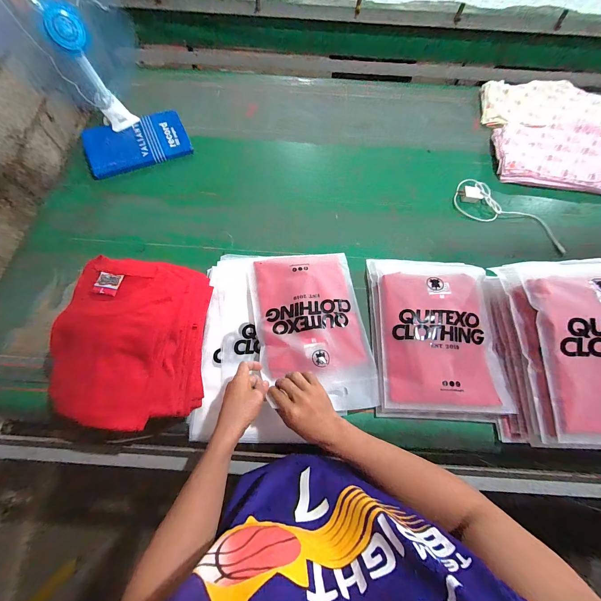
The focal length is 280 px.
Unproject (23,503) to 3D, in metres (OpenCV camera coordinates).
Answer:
(-1.223, 0.895, 1.206)

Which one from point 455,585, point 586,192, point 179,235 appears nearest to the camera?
point 455,585

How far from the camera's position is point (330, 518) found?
344 mm

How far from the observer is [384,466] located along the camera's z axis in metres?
0.42

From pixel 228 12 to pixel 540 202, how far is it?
177.7 centimetres

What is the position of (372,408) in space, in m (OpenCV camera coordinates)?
(0.144, 0.219, 0.558)

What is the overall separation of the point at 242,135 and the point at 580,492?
49.28 inches

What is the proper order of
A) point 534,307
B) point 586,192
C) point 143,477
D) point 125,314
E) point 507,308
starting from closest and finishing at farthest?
point 125,314
point 534,307
point 507,308
point 586,192
point 143,477

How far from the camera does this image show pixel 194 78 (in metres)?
1.07

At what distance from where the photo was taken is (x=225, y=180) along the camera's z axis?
812 millimetres

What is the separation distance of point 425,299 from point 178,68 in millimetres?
1335

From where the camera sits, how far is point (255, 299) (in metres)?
0.61

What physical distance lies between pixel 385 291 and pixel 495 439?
355 mm

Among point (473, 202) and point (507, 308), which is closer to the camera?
point (507, 308)

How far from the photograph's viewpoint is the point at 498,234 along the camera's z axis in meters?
0.75

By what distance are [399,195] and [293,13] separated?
1.44 meters

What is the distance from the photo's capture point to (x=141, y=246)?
2.281 ft

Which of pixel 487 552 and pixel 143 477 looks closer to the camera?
pixel 487 552

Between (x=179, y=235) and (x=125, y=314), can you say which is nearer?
(x=125, y=314)

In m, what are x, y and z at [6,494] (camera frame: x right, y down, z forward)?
(-1.249, 0.823, 1.160)

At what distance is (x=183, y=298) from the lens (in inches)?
19.65

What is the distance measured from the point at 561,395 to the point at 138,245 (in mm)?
923

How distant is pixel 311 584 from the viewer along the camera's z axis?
0.772ft
